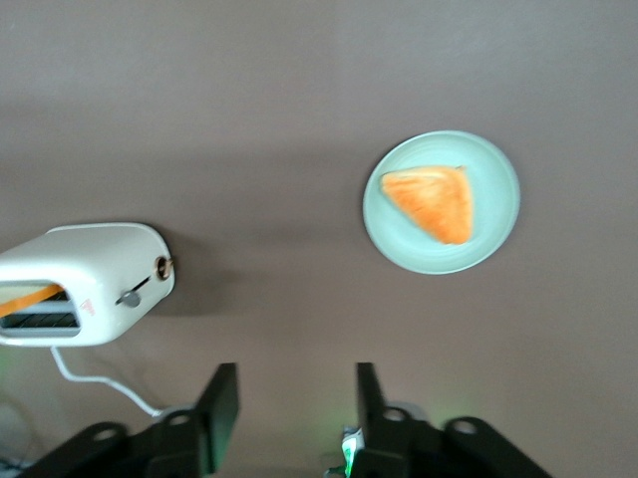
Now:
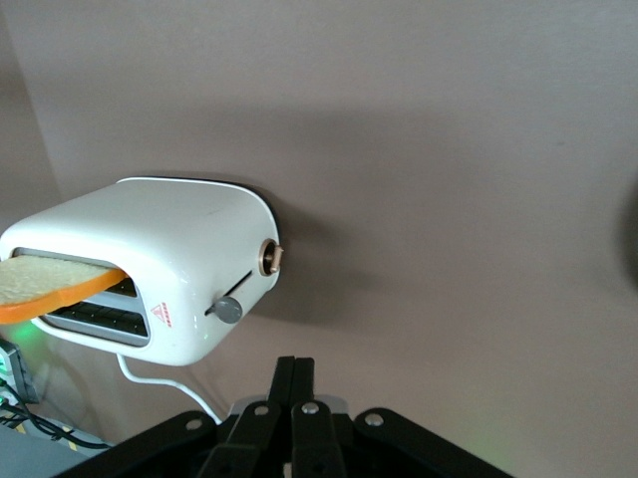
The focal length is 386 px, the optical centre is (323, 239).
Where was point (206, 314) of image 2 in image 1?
[117, 303]
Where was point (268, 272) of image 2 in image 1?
[162, 278]
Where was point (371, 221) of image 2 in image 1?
[228, 235]
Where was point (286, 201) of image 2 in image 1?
[171, 230]
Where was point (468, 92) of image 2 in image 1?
[265, 151]
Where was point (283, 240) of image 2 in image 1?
[173, 257]
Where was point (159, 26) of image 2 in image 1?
[68, 124]
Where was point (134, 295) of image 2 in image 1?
[66, 300]
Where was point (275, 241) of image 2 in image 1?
[166, 257]
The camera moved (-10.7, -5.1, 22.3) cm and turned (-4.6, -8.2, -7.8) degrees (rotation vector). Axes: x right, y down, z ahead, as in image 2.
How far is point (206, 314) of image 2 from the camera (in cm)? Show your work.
In image 1: (117, 303)
Lens distortion: small
Corrected for the turn = (117, 303) rotated by (4.6, 8.2, 7.8) degrees = (180, 246)
Disparity in y = 246 - 314 = -68 px
Pixels from centre = 246 - 239 = 7 px
Depth = (focal length * move down - pixels from centre * move ahead) / disparity = (386 * (-5.1) - 7 * 22.3) / (-68) = (-1968.6 - 156.1) / (-68) = -2124.7 / (-68) = 31.2 cm
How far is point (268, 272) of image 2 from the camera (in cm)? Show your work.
In image 1: (162, 278)
Lens distortion: small
Corrected for the turn = (162, 278) rotated by (4.6, 8.2, 7.8) degrees = (222, 228)
Disparity in x = 222 - 268 = -46 px
Pixels from centre = 222 - 323 = -101 px
Depth = (focal length * move right - pixels from centre * move ahead) / disparity = (386 * (-10.7) - (-101) * 22.3) / (-46) = (-4130.2 - (-2252.3)) / (-46) = -1877.9 / (-46) = 40.8 cm
